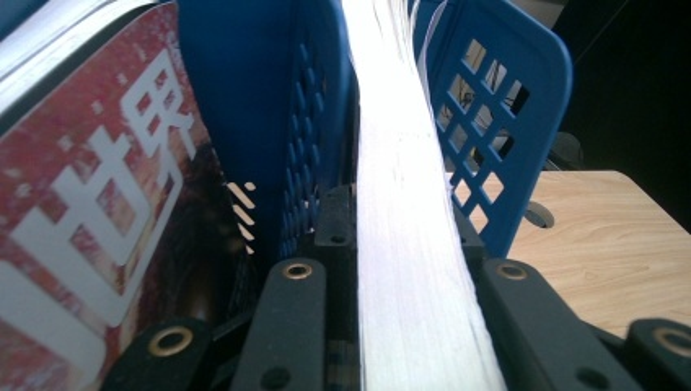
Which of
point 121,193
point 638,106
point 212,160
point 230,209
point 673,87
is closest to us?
point 121,193

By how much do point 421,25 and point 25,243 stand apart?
0.179 m

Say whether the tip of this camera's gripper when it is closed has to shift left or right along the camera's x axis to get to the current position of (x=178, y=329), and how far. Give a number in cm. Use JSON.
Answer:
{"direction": "left", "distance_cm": 3.9}

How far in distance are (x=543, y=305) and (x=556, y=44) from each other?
0.106 meters

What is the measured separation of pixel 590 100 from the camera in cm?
140.0

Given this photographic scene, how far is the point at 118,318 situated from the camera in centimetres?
9.1

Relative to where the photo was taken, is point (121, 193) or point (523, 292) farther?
point (121, 193)

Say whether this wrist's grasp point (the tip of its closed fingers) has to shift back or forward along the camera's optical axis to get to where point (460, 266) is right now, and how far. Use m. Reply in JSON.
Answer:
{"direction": "back", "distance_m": 0.040}

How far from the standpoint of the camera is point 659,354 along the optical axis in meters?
0.055

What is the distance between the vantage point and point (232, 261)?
7.41 inches

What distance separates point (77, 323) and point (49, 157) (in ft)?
0.119

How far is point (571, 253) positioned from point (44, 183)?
0.518 m

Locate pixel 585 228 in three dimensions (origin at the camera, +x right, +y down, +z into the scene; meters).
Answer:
(0.332, 0.046, 0.486)

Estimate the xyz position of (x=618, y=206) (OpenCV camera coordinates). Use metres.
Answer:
(0.419, 0.016, 0.540)

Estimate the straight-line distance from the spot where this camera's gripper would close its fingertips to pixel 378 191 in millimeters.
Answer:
28

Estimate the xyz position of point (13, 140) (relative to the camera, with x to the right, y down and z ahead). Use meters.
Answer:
(-0.060, -0.010, 0.063)

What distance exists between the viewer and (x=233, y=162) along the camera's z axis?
0.216m

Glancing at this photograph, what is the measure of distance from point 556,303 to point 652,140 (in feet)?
5.250

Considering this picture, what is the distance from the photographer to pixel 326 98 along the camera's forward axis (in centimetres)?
9.3

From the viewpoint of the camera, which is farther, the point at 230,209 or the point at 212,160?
the point at 230,209

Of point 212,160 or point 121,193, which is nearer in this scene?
point 121,193

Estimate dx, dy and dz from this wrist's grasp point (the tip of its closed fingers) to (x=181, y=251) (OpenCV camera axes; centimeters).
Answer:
(-6.9, 1.3, 1.4)

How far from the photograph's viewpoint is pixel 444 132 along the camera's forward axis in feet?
0.646

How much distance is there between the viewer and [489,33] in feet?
0.519

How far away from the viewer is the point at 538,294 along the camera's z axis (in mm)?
65

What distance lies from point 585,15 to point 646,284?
1170mm

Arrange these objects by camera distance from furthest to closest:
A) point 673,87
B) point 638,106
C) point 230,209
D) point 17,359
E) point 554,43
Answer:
point 638,106 > point 673,87 > point 230,209 > point 554,43 > point 17,359
